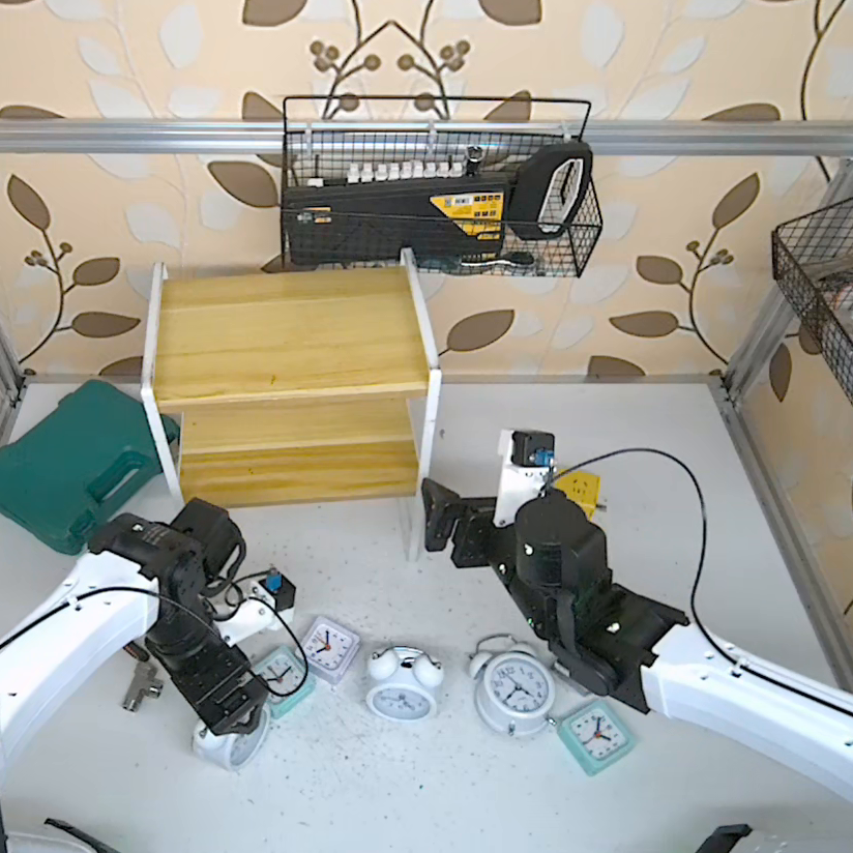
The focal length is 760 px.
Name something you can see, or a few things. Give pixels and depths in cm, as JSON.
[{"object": "black handled tool", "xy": [536, 170], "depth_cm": 85.2}, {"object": "black yellow box", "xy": [361, 219], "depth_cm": 84.6}]
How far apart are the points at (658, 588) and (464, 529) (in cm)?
17.2
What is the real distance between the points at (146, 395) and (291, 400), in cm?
14.1
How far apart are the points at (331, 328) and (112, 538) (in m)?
0.341
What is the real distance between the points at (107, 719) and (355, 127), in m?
0.758
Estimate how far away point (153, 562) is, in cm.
58.3
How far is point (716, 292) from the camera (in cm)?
113.4
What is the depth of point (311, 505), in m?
0.907
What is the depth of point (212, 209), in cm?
102.6
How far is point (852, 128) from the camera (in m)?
0.928
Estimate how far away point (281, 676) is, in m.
0.893
